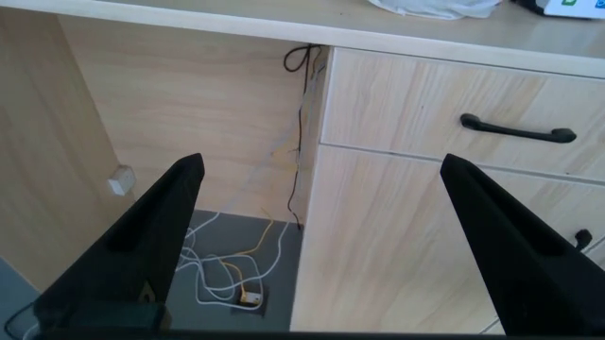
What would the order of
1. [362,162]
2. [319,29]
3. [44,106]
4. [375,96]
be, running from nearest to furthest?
[319,29] < [375,96] < [362,162] < [44,106]

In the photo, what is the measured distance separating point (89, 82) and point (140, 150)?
0.283 meters

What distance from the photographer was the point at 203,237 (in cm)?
128.2

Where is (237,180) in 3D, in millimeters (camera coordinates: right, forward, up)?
(-248, 1239, -21)

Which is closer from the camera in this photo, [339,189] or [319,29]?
[319,29]

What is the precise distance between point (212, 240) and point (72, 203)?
1.614ft

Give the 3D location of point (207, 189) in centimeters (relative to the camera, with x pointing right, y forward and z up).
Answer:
(-38.3, 129.2, -5.7)

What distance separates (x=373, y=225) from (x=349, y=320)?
40.2 cm

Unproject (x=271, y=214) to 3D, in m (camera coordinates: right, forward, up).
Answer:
(-0.126, 1.356, -0.170)

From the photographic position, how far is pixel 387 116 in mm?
384

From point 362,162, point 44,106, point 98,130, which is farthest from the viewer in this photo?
point 98,130

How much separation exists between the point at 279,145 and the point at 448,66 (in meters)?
0.797

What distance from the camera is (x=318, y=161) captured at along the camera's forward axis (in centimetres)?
44.8

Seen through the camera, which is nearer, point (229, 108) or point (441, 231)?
point (441, 231)

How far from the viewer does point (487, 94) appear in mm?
349

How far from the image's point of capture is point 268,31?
1.083ft

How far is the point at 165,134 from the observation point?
3.694 feet

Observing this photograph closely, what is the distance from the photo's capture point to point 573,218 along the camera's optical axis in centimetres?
46.3

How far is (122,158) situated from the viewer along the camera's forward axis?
1236mm

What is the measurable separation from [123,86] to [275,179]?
0.597m

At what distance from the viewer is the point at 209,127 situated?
107.8 cm

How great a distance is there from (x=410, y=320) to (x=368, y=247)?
323mm
